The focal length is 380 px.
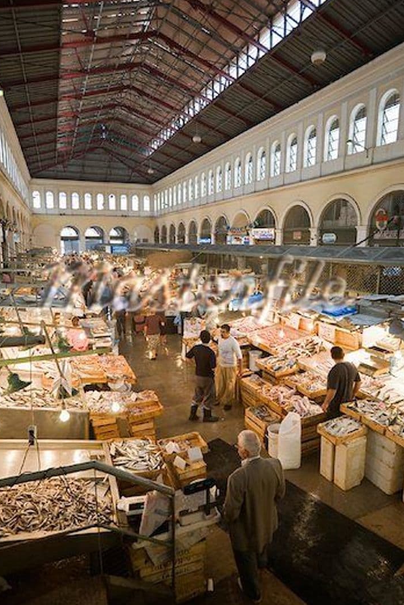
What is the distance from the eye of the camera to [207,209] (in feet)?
95.8

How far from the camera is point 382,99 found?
1366cm

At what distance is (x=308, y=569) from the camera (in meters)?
4.31

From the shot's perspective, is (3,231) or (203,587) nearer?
(203,587)

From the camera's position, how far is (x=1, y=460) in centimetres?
497

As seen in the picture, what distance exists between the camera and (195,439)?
601 centimetres

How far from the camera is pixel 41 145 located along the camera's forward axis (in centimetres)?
2936

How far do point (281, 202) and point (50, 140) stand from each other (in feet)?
63.1

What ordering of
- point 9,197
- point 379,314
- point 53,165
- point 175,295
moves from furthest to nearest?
point 53,165 → point 9,197 → point 175,295 → point 379,314

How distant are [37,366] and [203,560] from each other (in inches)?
219

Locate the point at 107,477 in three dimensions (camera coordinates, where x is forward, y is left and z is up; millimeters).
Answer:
(4660, 1159, -2158)

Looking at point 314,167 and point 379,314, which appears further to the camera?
point 314,167

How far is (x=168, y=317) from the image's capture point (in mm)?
15691

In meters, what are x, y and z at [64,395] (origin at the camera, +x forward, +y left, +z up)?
(5.55, 2.02, -1.37)

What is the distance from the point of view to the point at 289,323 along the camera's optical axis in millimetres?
10690

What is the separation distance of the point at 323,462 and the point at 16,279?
408 inches

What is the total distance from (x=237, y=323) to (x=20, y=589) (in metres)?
8.67

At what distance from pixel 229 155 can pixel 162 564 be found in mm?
24774

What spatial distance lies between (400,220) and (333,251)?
8.36 metres

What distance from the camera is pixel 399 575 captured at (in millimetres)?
4247

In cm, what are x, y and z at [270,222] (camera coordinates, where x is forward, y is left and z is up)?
(2135, -385, 445)

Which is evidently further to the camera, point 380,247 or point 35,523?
point 380,247

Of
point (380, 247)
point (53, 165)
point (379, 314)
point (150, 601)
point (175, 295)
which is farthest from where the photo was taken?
point (53, 165)
